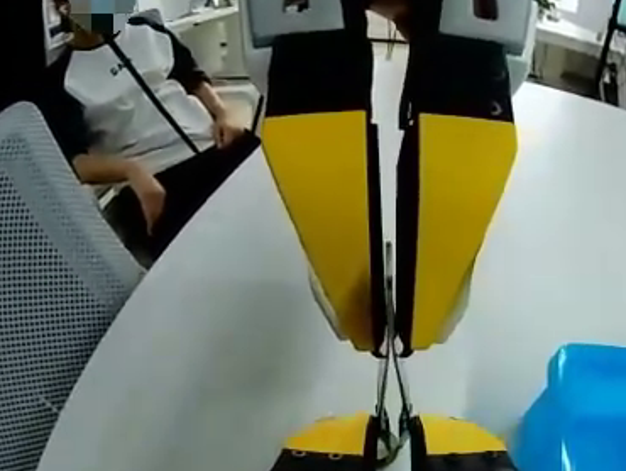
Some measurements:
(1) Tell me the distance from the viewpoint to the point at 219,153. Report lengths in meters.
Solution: 0.783 m
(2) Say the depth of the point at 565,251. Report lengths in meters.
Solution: 0.206 m
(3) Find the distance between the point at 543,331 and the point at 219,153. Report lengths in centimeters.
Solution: 74.8 cm
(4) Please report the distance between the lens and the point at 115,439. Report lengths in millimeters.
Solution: 146 mm
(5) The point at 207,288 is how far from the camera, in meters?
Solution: 0.219 m
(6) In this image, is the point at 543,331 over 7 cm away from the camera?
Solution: yes
